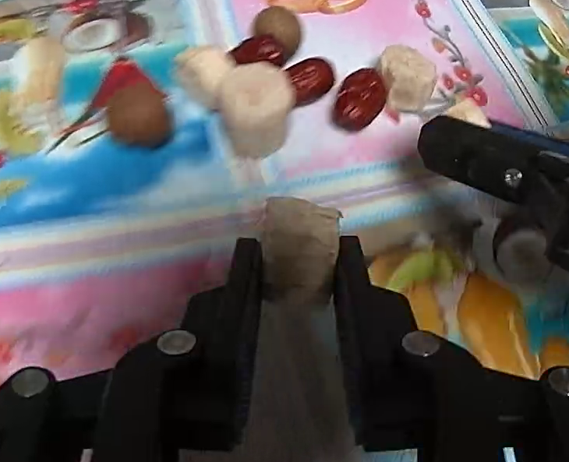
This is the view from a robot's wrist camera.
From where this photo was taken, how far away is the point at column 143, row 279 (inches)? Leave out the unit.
5.9
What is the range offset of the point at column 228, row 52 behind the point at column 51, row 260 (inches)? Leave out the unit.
1.0
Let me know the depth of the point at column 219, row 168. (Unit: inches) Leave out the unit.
6.6
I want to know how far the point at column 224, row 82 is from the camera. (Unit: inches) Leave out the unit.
6.1
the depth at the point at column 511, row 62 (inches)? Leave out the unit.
8.3
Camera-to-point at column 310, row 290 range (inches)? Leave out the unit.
4.3
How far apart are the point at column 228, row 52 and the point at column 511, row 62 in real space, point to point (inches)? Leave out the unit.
5.6
